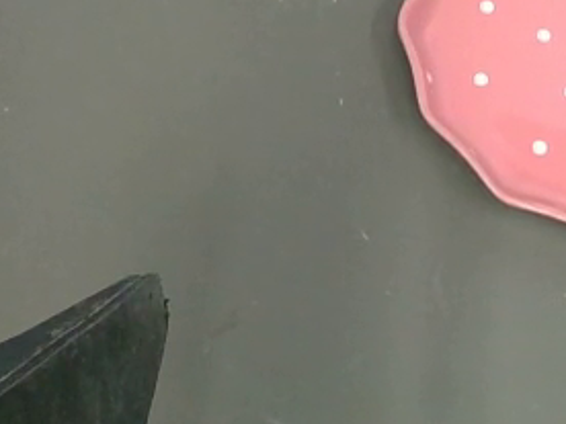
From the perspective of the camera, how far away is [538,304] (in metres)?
0.354

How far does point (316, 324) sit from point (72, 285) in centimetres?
10.8

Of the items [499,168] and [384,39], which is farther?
[384,39]

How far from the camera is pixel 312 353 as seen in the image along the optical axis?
35.3cm

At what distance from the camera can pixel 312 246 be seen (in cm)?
36.7

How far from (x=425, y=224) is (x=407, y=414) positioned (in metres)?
0.086

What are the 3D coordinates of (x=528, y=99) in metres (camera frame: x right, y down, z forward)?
(0.118, -0.054, 0.374)

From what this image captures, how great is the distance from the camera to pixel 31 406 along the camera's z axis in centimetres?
10.3

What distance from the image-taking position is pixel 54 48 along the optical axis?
0.403 m

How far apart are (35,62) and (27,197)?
0.069 metres

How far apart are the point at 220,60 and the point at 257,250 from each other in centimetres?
9.8

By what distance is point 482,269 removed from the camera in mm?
360

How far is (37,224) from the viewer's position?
376mm

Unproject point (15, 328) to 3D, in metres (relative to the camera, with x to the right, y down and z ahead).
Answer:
(-0.114, 0.050, 0.362)

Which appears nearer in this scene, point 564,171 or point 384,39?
point 564,171

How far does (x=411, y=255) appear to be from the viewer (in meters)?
0.364

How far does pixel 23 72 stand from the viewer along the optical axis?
399mm

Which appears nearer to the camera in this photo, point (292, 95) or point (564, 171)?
point (564, 171)

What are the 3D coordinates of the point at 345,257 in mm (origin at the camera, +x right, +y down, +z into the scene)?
(29, 20, 365)

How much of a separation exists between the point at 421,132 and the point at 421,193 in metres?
0.031

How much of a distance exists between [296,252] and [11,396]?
10.70 inches
